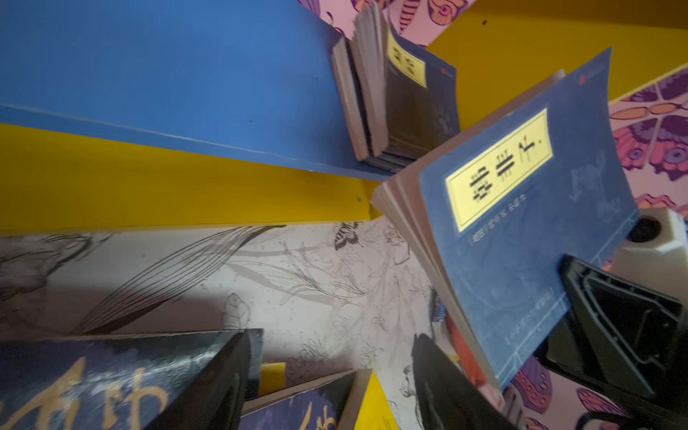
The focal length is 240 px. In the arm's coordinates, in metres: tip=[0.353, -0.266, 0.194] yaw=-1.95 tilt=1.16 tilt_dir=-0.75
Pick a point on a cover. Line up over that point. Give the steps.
Cover: at (526, 194)
Spot straight below the gripper: (196, 363)
Error right in the picture ≈ 0.103 m
Error up in the picture ≈ 0.077 m
Picture right, in the arm's axes = (cos(yaw), sin(yaw)) = (cos(-1.95), sin(-1.95)) = (-0.370, -0.929)
Picture up, in the arm's axes = (-sin(yaw), cos(yaw)) = (0.929, -0.370)
Move = error right × picture right + error up × picture up = 0.103 × (-0.370, -0.929) + 0.077 × (0.929, -0.370) = (0.033, -0.124) m
New position = tip + move = (0.353, -0.266) + (0.033, -0.124) = (0.386, -0.390) m
Length of the move = √(0.033² + (-0.124)²) = 0.128 m
Lined up before the move (within 0.02 m)? 0.128 ≥ 0.02, so no
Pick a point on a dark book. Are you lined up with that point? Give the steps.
Dark book: at (395, 82)
Spot straight below the gripper: (196, 363)
Error right in the picture ≈ 0.072 m
Error up in the picture ≈ 0.217 m
Picture right, in the arm's axes = (cos(yaw), sin(yaw)) = (cos(-1.95), sin(-1.95)) = (-0.370, -0.929)
Picture up, in the arm's axes = (-sin(yaw), cos(yaw)) = (0.929, -0.370)
Move = error right × picture right + error up × picture up = 0.072 × (-0.370, -0.929) + 0.217 × (0.929, -0.370) = (0.175, -0.147) m
New position = tip + move = (0.353, -0.266) + (0.175, -0.147) = (0.528, -0.413) m
Length of the move = √(0.175² + (-0.147)²) = 0.229 m
Lined up (within 0.02 m)? 0.229 ≥ 0.02, so no
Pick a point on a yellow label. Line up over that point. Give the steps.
Yellow label: at (481, 182)
Spot straight below the gripper: (196, 363)
Error right in the picture ≈ 0.062 m
Error up in the picture ≈ 0.073 m
Picture right, in the arm's axes = (cos(yaw), sin(yaw)) = (cos(-1.95), sin(-1.95)) = (-0.370, -0.929)
Picture up, in the arm's axes = (-sin(yaw), cos(yaw)) = (0.929, -0.370)
Move = error right × picture right + error up × picture up = 0.062 × (-0.370, -0.929) + 0.073 × (0.929, -0.370) = (0.045, -0.085) m
New position = tip + move = (0.353, -0.266) + (0.045, -0.085) = (0.398, -0.351) m
Length of the move = √(0.045² + (-0.085)²) = 0.096 m
Lined up before the move (within 0.02 m)? 0.096 ≥ 0.02, so no
